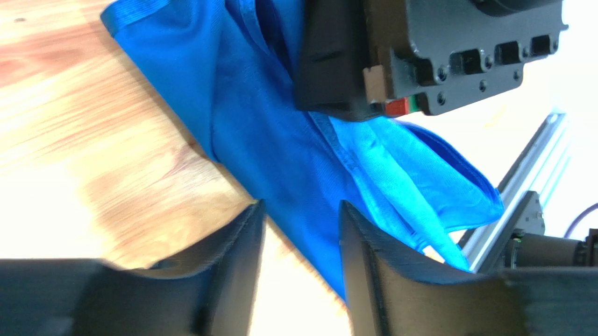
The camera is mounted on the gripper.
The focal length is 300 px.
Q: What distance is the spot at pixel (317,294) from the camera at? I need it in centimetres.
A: approx. 20.2 cm
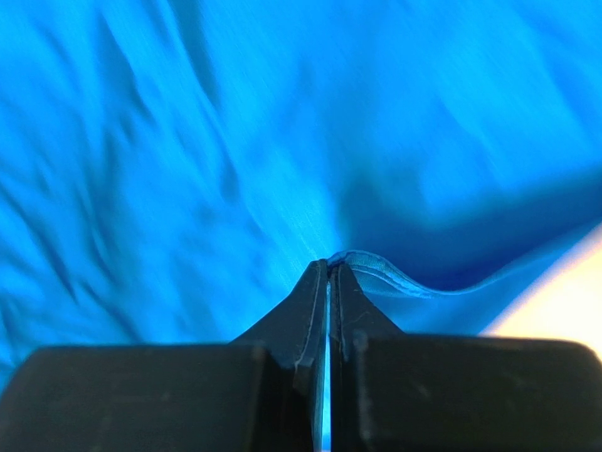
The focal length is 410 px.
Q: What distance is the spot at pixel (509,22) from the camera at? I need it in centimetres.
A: approx. 11.3 cm
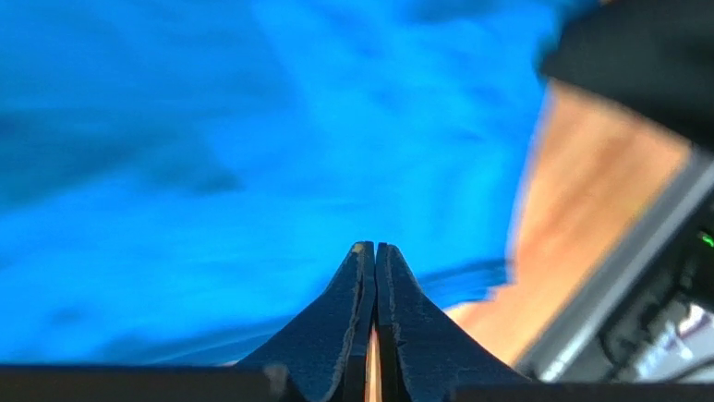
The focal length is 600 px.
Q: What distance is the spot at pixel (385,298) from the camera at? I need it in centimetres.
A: approx. 10.6 cm
